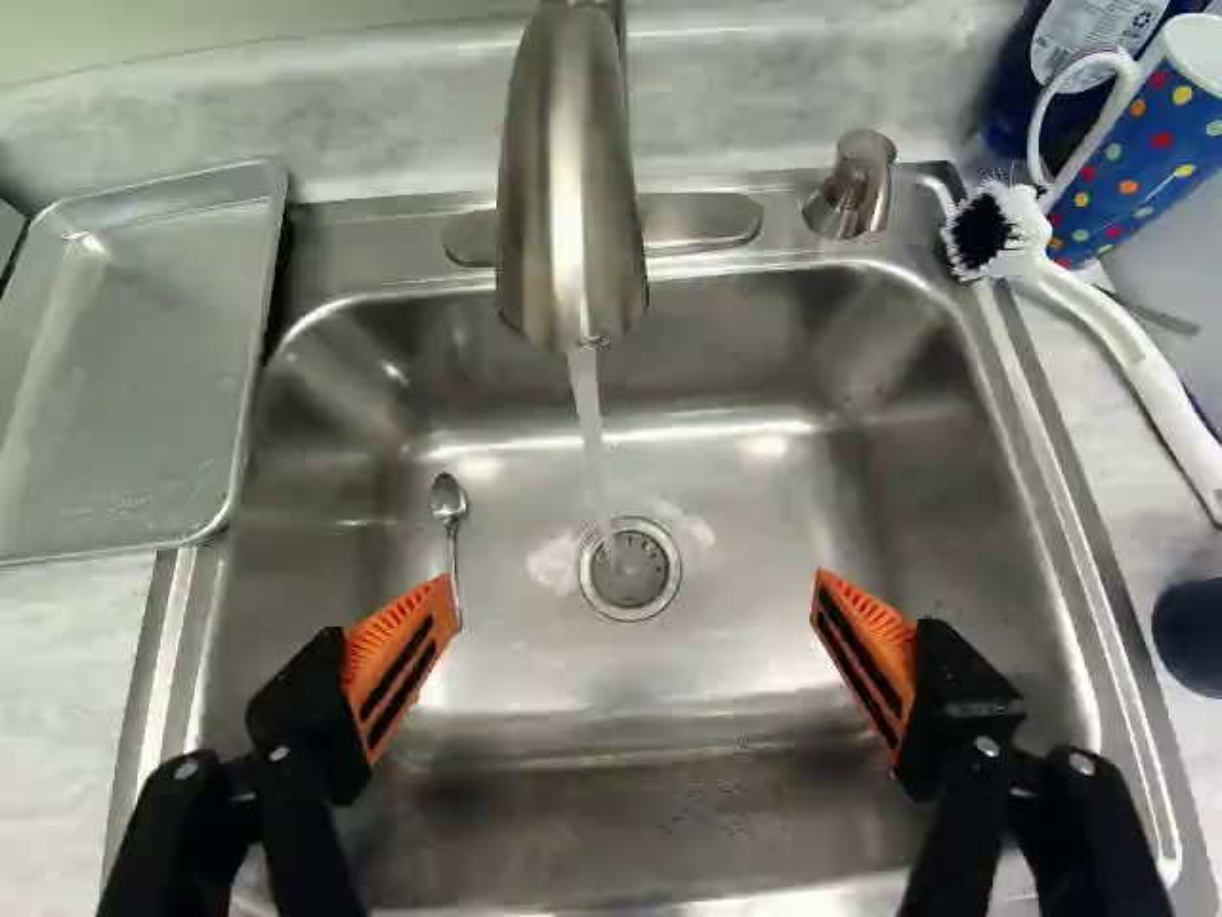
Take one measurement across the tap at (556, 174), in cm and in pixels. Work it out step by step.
Actual size: about 4.0 cm
Endpoints: (501, 174), (632, 174)
Size in the image = 632 - 501 = 131 px
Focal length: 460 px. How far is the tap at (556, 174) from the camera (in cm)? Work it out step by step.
Distance = focal length * actual size / size in the image = 460 * 4.0 / 131 = 14.0 cm
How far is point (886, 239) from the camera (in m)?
0.36
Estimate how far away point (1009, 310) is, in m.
0.34
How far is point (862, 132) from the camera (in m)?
0.33
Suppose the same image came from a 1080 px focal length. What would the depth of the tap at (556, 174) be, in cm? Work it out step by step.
Distance = focal length * actual size / size in the image = 1080 * 4.0 / 131 = 33.0 cm
